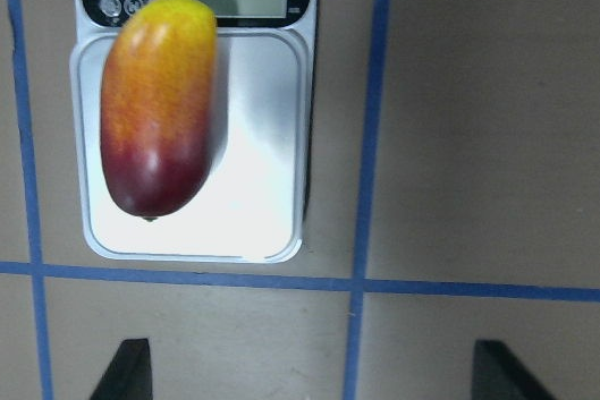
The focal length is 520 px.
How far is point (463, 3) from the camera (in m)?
0.332
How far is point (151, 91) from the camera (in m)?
0.274
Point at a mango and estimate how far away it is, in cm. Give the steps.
Pixel: (157, 85)
Edges: (101, 105), (212, 109)
Size in the image = sqrt((212 - 101)**2 + (109 - 105)**2) = 111 px
Actual size ~ 6.0 cm
Depth = focal length * actual size / size in the image = 520 * 6.0 / 111 = 28.1 cm
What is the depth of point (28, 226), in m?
0.387
